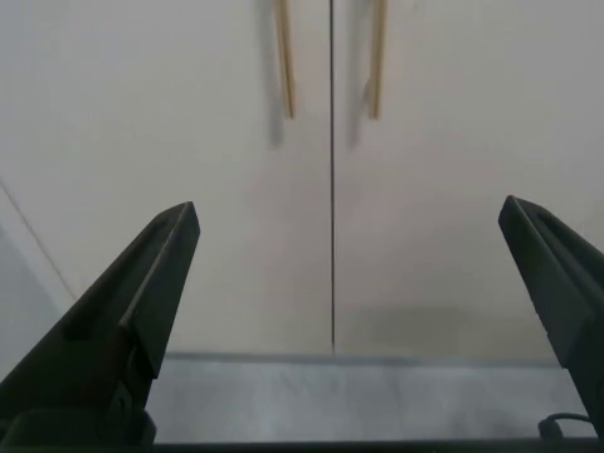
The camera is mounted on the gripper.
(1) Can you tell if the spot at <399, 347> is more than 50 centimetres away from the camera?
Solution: yes
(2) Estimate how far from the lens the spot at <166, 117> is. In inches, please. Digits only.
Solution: 17.4
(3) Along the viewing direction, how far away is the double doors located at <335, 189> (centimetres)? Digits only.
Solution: 48.7
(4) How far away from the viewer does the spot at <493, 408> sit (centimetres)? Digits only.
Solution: 74.9
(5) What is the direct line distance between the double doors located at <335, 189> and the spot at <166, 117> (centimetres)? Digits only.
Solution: 20.1
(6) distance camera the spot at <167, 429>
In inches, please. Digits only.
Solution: 30.1
